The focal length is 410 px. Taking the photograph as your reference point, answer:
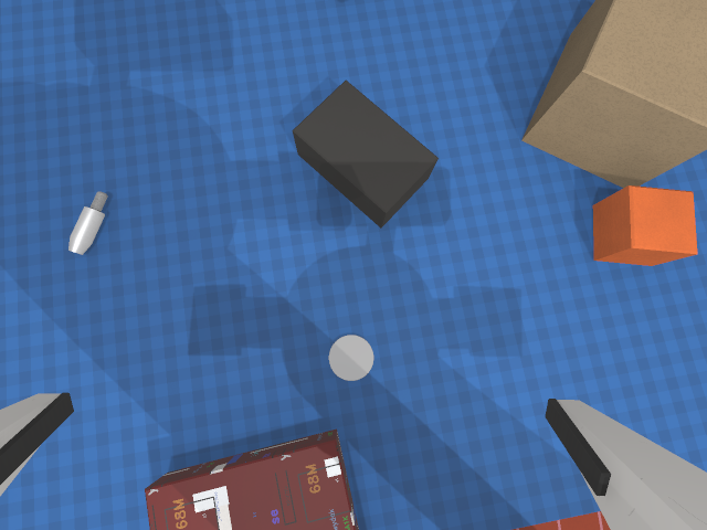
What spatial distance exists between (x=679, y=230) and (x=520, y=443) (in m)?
0.133

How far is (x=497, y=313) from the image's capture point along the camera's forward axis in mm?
225

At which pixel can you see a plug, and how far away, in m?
(87, 225), 0.220 m

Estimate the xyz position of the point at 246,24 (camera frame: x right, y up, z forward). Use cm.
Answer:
(-6.7, 15.1, 25.7)

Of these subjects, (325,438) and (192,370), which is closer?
(325,438)

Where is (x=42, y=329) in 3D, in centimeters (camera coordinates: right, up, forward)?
(-16.6, -3.4, 21.8)

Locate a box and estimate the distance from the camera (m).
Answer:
(363, 152), 0.210 m

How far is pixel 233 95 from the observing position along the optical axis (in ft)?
0.810

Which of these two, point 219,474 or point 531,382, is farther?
point 531,382

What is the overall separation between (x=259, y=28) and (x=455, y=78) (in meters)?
0.127

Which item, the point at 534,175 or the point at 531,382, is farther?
the point at 534,175

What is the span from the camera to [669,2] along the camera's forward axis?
0.622ft

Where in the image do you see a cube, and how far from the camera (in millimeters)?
(644, 226), 202 millimeters

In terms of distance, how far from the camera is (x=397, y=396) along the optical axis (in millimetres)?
216

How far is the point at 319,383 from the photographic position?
21.6 centimetres

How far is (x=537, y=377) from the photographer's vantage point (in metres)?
0.219

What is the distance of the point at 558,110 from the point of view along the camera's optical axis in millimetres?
210

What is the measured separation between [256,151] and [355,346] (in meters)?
0.126

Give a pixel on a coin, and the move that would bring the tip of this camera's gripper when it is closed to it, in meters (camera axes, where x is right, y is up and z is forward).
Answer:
(351, 358), offset (0.009, -0.018, 0.124)

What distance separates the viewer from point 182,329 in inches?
8.65

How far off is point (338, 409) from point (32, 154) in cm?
22.8
